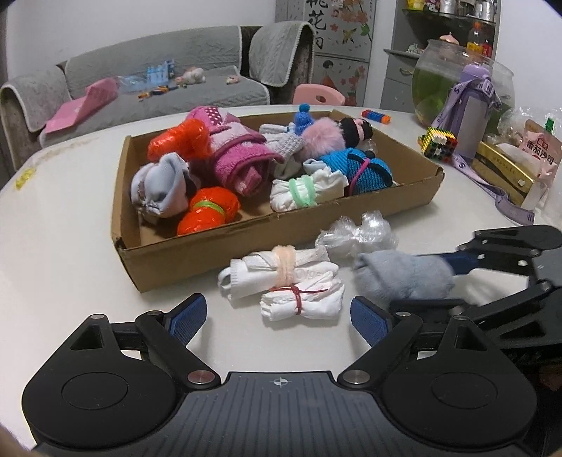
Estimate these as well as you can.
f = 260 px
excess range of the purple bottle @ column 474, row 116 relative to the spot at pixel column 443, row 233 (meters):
0.097
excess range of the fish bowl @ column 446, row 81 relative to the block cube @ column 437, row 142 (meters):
0.060
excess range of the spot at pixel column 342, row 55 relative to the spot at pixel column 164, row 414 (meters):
1.199
